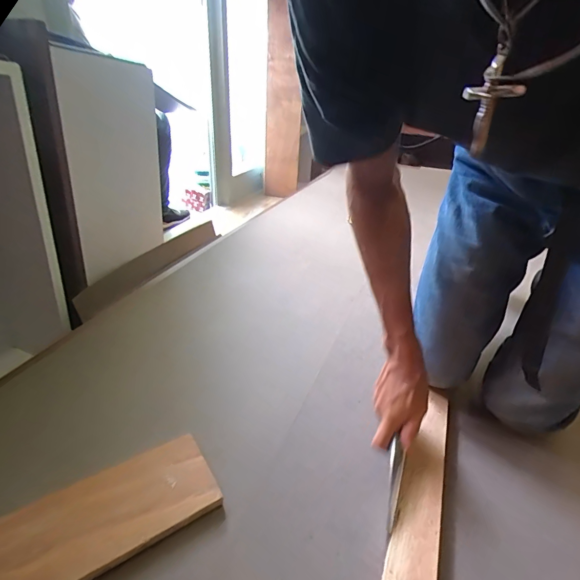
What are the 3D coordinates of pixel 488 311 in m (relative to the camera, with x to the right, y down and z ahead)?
(0.295, 0.032, 0.545)

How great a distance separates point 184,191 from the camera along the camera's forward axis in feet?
6.167

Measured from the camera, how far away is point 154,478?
18.20 inches

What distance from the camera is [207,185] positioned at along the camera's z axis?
6.356ft

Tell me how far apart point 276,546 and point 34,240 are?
716mm

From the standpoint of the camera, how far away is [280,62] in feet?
5.932

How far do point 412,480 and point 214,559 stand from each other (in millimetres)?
262

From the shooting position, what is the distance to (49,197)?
2.439ft

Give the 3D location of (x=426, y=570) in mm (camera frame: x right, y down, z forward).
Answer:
(147, 302, 394)

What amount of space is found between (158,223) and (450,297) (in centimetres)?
91.1

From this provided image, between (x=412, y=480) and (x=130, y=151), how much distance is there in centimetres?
101.3

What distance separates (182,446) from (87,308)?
0.491 metres

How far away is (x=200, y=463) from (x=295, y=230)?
1.026 metres

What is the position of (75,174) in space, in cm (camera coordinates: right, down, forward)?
(-44.9, -24.3, 76.7)

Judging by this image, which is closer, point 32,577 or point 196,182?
point 32,577

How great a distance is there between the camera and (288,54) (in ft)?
5.950

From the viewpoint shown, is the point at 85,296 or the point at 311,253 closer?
the point at 85,296

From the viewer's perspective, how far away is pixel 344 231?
1544mm

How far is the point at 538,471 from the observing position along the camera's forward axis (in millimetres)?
509

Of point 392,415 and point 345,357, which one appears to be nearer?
point 392,415

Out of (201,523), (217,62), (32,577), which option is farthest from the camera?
(217,62)

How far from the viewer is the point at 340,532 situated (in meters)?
0.443

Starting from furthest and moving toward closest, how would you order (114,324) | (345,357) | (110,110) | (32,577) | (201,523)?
(110,110)
(114,324)
(345,357)
(201,523)
(32,577)
